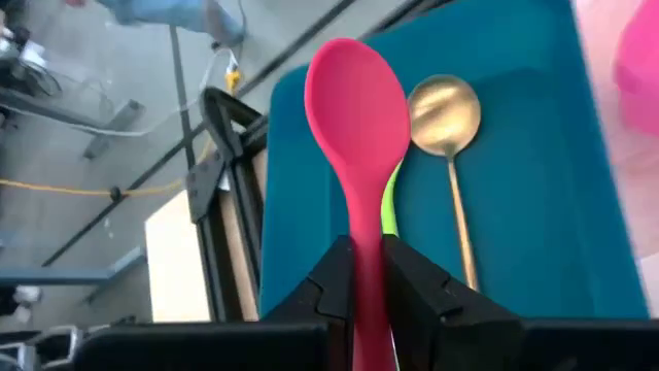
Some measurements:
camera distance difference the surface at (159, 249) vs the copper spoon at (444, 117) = 172 mm
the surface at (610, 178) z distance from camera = 129 mm
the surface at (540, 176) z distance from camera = 198 mm
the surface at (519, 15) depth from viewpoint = 182 mm
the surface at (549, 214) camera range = 191 mm
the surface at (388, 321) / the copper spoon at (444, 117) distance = 158 mm
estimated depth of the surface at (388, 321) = 90 mm
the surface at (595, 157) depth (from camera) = 146 mm
